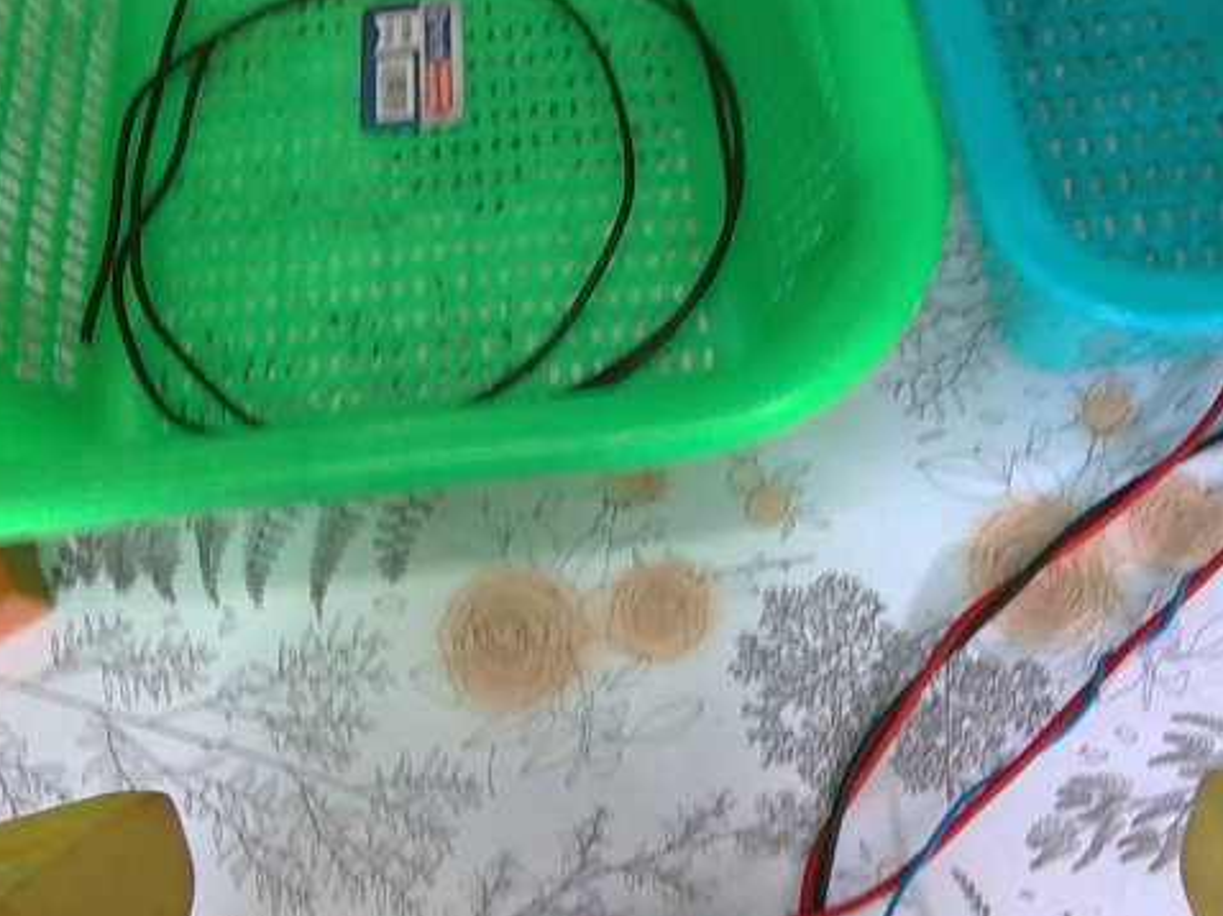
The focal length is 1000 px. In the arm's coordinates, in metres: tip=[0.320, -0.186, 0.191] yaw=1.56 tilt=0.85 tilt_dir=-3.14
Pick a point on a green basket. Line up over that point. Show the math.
Green basket: at (351, 469)
Going straight down, the gripper lands at: (691, 865)
Error right in the picture ≈ -0.063 m
Error up in the picture ≈ 0.069 m
Picture right, in the arm's axes = (cos(yaw), sin(yaw)) = (cos(1.56), sin(1.56)) = (0.011, 1.000)
Picture up, in the arm's axes = (-sin(yaw), cos(yaw)) = (-1.000, 0.011)
Move = error right × picture right + error up × picture up = -0.063 × (0.011, 1.000) + 0.069 × (-1.000, 0.011) = (-0.070, -0.062) m
Goal = tip + move = (0.320, -0.186) + (-0.070, -0.062) = (0.250, -0.248) m
Distance to move = √((-0.070)² + (-0.062)²) = 0.094 m
Lined up already (within 0.02 m)? 0.094 ≥ 0.02, so no
